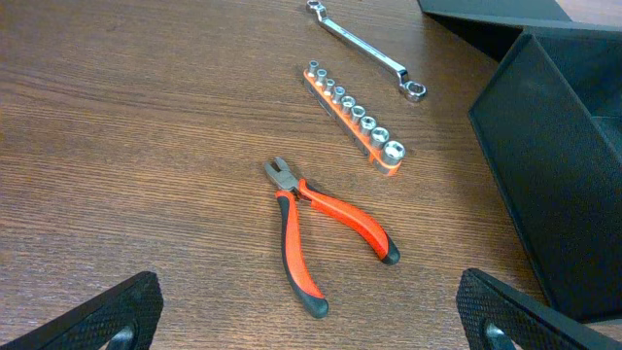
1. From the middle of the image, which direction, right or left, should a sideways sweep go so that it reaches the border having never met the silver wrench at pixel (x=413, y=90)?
left
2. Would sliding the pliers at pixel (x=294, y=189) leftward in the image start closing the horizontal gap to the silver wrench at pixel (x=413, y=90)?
no
